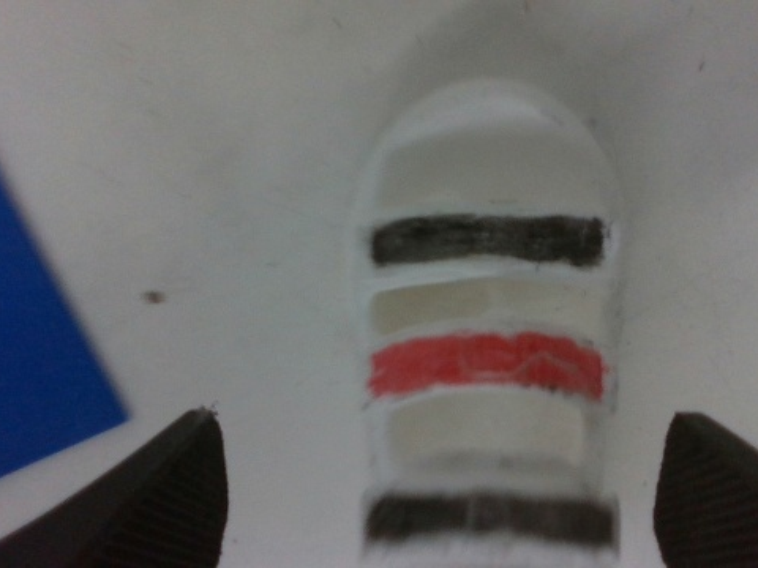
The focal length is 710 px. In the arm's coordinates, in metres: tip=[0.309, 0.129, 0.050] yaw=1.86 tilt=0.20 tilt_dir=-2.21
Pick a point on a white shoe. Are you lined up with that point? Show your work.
White shoe: pixel (487, 302)
Where the gripper would land: (445, 435)
Error right in the image: about 0.007 m
Error up in the image: about 0.023 m
Image right, in the arm's axes = (cos(yaw), sin(yaw)) = (cos(1.86), sin(1.86)) = (-0.285, 0.958)
Image up, in the arm's axes = (-sin(yaw), cos(yaw)) = (-0.958, -0.285)
Move = error right * image right + error up * image up = 0.007 * (-0.285, 0.958) + 0.023 * (-0.958, -0.285) = (-0.024, 0.000) m
New position = tip + move = (0.309, 0.129) + (-0.024, 0.000) = (0.285, 0.129) m
Distance to move = sqrt((-0.024)^2 + 0.000^2) = 0.024 m
Lined up (within 0.02 m)? 0.024 >= 0.02, so no
